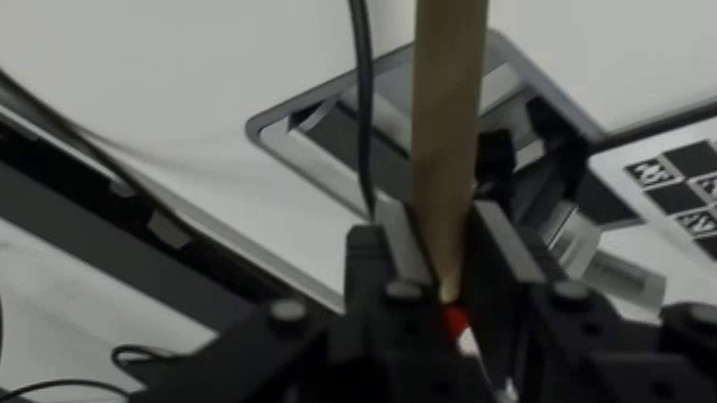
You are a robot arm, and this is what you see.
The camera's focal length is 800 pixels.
Operator: From where the camera is, is the point at x=690, y=273 the more distant one compared to the point at x=604, y=331? Write 1 for yes and 0 for no.
Robot: 1
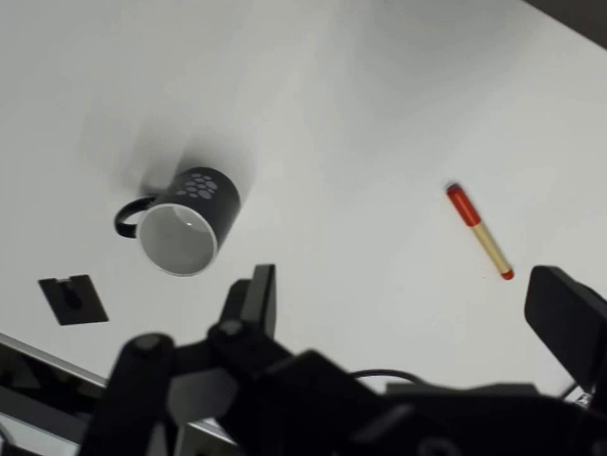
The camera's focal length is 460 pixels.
Operator: From where the camera is, is the point at x=594, y=101 the more distant one compared to the point at x=571, y=358? Write 1 for yes and 0 for no.
Robot: 1
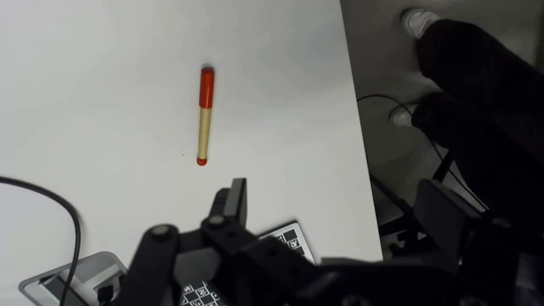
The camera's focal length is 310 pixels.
Operator: From where the camera is, is the point at x=309, y=28 the more distant one compared to the point at x=121, y=262? Write 1 for yes and 0 for no.
Robot: 0
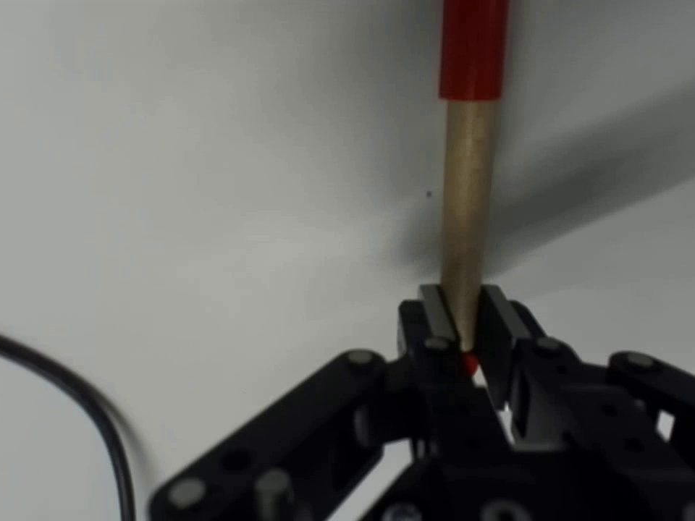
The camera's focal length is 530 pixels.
Operator: From where the camera is, is the point at x=606, y=426 the more distant one compared to the point at x=478, y=274? Write 1 for yes and 0 for no.
Robot: 0
